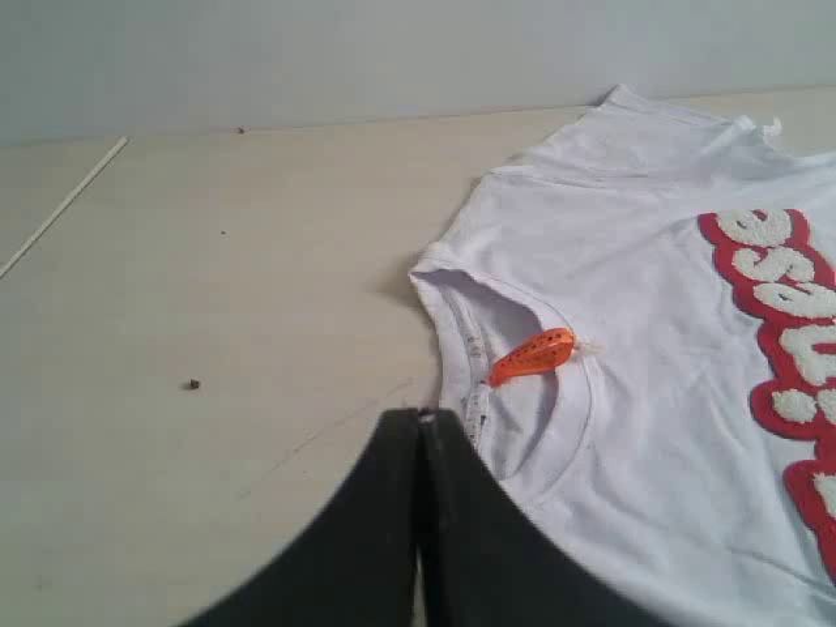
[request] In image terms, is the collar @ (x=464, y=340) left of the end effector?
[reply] no
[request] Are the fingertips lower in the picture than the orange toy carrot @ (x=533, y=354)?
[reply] yes
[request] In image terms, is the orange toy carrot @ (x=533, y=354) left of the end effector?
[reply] no
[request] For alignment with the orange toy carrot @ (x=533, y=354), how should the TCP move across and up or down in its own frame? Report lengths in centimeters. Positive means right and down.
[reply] [6.1, 8.4]
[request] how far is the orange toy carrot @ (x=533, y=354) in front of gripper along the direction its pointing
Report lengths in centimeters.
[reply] 20.8
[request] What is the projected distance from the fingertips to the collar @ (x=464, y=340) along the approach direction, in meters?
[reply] 0.248
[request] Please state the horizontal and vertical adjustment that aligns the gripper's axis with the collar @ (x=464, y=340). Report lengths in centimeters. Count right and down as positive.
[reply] [2.8, 9.4]
